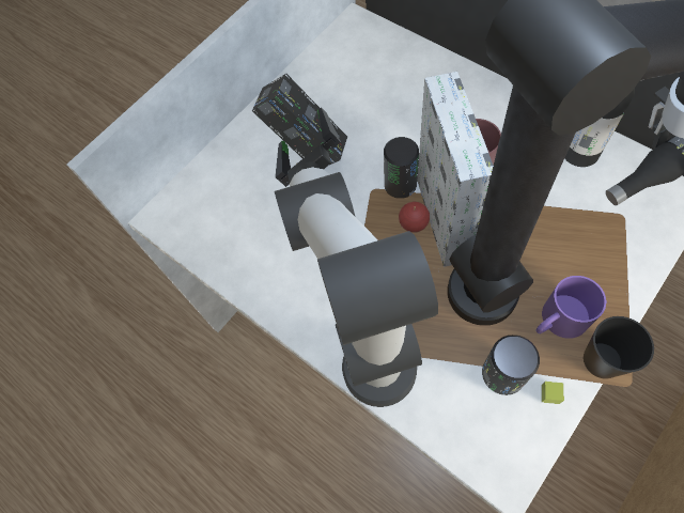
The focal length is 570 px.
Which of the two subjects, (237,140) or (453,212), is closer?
(453,212)

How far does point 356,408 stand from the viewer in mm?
1676

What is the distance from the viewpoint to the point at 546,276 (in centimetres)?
105.5

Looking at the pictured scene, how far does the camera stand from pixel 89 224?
2.03 meters

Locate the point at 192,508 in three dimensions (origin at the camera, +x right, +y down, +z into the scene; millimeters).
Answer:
(-417, 703, 1594)

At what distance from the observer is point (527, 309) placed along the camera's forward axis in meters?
1.03

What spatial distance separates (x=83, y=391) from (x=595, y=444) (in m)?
1.52

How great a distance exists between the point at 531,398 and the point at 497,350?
14.0 cm

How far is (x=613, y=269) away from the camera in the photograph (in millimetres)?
1050

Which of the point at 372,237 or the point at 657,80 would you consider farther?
the point at 657,80

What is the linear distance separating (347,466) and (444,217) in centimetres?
92.6

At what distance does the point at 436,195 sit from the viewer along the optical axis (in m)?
1.00

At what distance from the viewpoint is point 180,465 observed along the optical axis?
1.65 m

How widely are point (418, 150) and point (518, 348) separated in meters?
0.40

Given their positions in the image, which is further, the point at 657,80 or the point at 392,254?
the point at 657,80

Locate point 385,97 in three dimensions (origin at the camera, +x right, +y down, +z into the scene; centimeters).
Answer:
(9.6, -35.2, 126.6)

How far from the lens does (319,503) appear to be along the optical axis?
1573 millimetres

